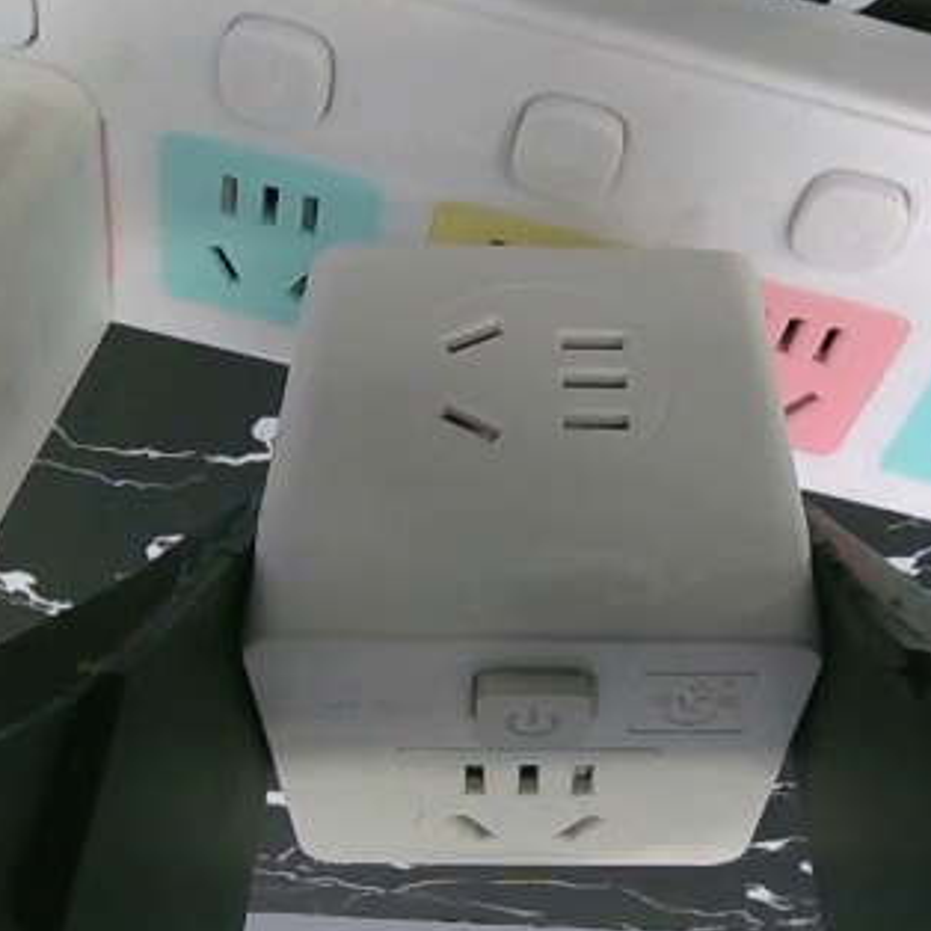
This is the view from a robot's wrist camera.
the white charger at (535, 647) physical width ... 2.2 in
